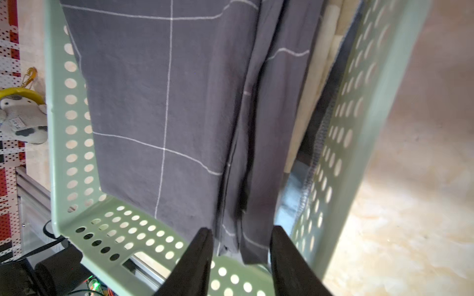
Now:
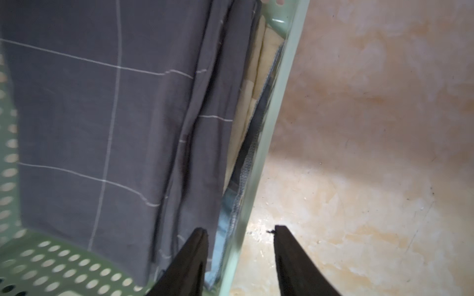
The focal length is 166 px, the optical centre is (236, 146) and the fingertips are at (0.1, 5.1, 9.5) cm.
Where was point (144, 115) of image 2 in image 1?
[200, 71]
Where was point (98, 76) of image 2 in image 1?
[152, 33]
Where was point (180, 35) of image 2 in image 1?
out of view
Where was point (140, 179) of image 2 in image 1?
[199, 146]
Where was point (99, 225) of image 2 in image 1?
[162, 194]
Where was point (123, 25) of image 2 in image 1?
out of view
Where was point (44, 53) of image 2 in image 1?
[101, 15]
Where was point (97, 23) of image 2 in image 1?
out of view
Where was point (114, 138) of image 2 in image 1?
[171, 103]
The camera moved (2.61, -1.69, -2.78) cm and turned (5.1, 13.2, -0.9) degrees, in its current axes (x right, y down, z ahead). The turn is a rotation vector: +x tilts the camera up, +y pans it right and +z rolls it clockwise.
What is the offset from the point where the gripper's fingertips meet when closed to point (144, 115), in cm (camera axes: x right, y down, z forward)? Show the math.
In image 1: (200, 71)
Lens distortion: small
Corrected for the turn = (200, 71) rotated by (-5.1, -13.2, 0.9) degrees = (160, 82)
Shift in y = 82 - 115 = -33 px
Pixels from centre = 82 - 146 = -64 px
Depth = (focal length * move down - pixels from centre * move ahead) / shift = (166 * (-1.69) - (-64) * (-2.78)) / (-33) = (-280.54 - 177.92) / (-33) = -458.46 / (-33) = 13.9 cm
Right of the camera = (x - centre x) * depth / focal length = (144 - 236) * 13.9 / 166 = -7.7 cm
Down from the camera = (y - centre y) * depth / focal length = (115 - 146) * 13.9 / 166 = -2.6 cm
Offset = (right, down, depth) - fingertips = (-7.7, -2.6, 13.9) - (0.1, 5.1, 9.5) = (-7.8, -7.7, 4.4) cm
Would the fingertips close on that exact spot? no
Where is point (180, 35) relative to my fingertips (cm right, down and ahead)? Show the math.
In image 1: out of view, so can't triangulate
Depth ≈ 12.0 cm
Right of the camera ≈ -4.1 cm
Down from the camera ≈ -7.5 cm
Offset = (right, down, depth) - fingertips = (-4.1, -7.5, 12.0) - (0.1, 5.1, 9.5) = (-4.2, -12.6, 2.5) cm
Would the fingertips close on that exact spot? no
